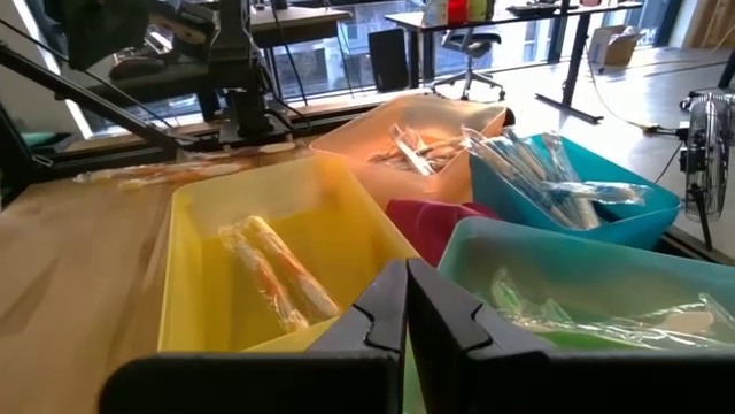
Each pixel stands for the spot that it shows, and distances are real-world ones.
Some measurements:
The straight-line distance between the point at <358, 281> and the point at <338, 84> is 339 centimetres.
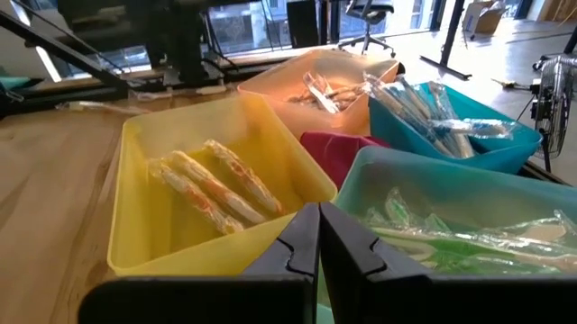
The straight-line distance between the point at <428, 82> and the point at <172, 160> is 38 centimetres.
